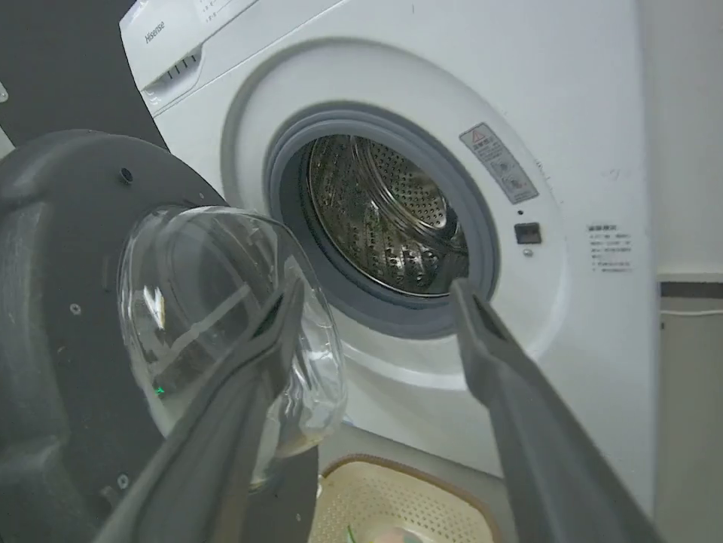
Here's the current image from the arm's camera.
From where the picture was taken, pixel (348, 268) is about 63 cm away.
Of pixel (189, 71) and pixel (693, 452), the camera is closer to pixel (189, 71).
Subtracting the depth of pixel (220, 96) from that of pixel (435, 412) gives 14 cm.
The photo places pixel (703, 521) at a depth of 48 cm.
The distance between the camera and pixel (500, 297) comes out to 41 cm.
